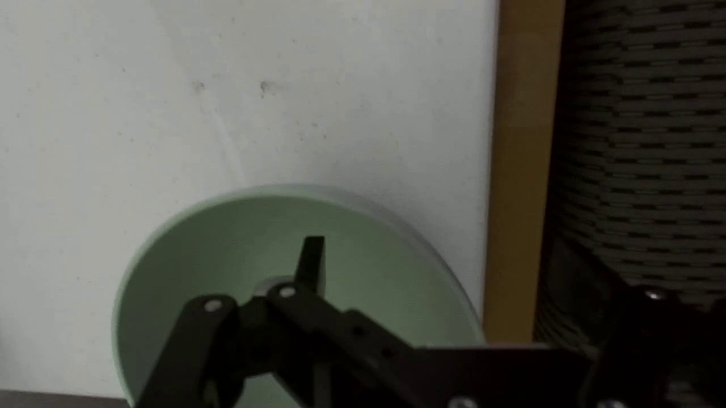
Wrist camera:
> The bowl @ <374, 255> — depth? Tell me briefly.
About 19.7 centimeters.
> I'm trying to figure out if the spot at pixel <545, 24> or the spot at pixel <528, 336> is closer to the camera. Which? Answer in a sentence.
The nearer one is the spot at pixel <545, 24>.
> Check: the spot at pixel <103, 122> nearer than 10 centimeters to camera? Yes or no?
no
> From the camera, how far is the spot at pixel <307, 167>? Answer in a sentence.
It's about 20.8 centimeters away.
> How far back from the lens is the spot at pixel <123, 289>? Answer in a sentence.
That's 16.3 centimeters.
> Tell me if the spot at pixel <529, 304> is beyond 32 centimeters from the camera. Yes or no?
no
